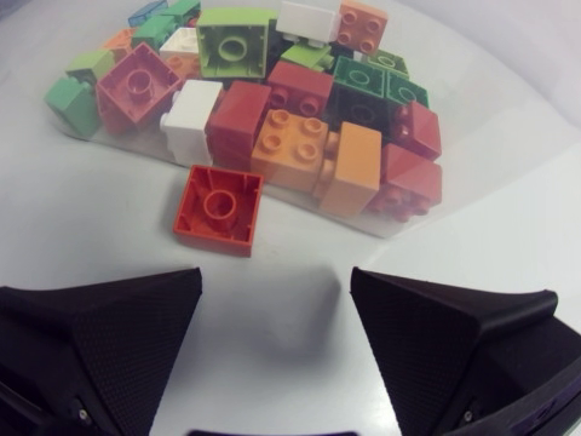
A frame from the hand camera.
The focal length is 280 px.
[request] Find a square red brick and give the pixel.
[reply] (219, 206)
